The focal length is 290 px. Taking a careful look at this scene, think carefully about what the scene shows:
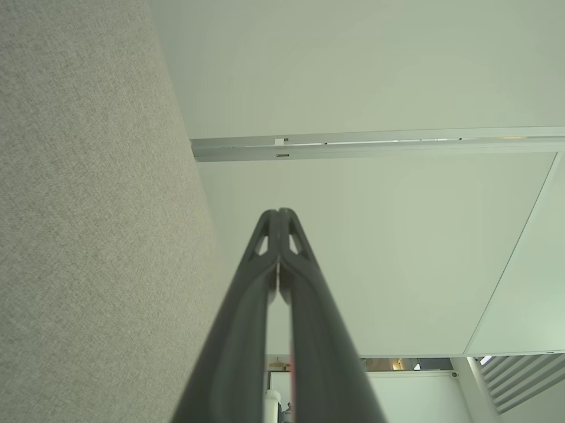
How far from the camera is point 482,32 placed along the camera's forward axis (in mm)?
566

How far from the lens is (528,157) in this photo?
0.725 m

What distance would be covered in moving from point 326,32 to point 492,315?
3.688ft

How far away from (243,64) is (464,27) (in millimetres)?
448

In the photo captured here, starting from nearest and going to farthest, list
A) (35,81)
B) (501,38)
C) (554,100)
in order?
(35,81) < (501,38) < (554,100)

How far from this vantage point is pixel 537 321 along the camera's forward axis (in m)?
1.092

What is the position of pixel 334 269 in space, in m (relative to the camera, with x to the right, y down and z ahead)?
(0.173, 0.192, 0.978)

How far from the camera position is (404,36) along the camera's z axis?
0.563 metres

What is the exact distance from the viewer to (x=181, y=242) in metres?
0.347

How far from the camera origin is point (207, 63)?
62.1cm

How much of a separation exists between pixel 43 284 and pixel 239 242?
827 millimetres

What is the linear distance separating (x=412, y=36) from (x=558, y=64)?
344 mm

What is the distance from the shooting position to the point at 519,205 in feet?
2.664

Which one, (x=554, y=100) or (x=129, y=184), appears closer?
(x=129, y=184)

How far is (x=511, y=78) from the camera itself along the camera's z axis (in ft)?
2.025

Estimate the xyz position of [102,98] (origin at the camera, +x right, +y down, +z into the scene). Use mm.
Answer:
(-132, -83, 200)

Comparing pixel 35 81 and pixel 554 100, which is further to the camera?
pixel 554 100

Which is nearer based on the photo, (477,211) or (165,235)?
(165,235)

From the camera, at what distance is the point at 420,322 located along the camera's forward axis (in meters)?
1.122

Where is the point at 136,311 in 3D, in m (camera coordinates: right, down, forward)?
(-0.127, 0.087, 0.247)

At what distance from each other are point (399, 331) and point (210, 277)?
0.955 m

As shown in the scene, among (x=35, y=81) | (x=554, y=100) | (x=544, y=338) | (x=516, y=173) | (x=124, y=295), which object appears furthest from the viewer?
(x=544, y=338)

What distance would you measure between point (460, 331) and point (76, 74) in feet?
4.563
